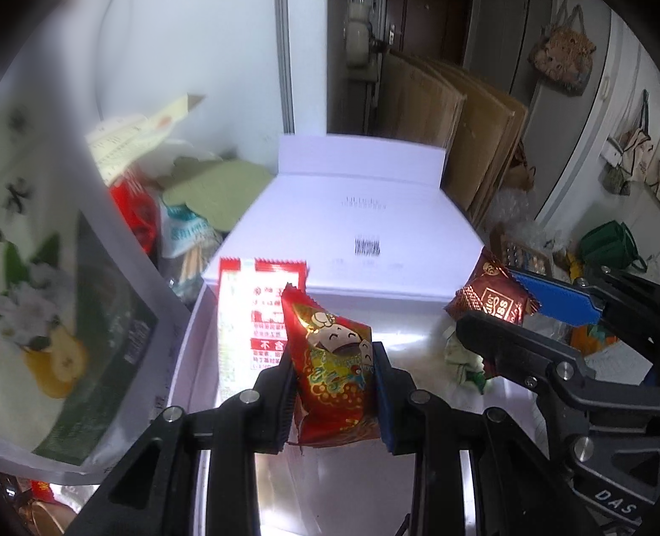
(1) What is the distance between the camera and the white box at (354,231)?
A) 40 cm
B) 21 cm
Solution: B) 21 cm
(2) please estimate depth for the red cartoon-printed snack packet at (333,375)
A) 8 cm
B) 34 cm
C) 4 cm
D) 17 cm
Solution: A) 8 cm
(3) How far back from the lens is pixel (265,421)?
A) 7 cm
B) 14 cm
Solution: A) 7 cm
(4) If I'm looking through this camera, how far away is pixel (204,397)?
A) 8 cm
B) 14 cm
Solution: B) 14 cm
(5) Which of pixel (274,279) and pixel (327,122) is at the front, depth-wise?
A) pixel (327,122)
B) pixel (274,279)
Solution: B) pixel (274,279)
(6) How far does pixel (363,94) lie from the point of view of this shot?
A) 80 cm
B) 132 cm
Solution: A) 80 cm
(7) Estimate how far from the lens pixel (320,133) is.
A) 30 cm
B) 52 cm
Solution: A) 30 cm
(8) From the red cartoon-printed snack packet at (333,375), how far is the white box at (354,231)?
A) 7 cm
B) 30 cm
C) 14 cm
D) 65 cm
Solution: C) 14 cm
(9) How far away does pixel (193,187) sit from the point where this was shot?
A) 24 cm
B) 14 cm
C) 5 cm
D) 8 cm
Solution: A) 24 cm
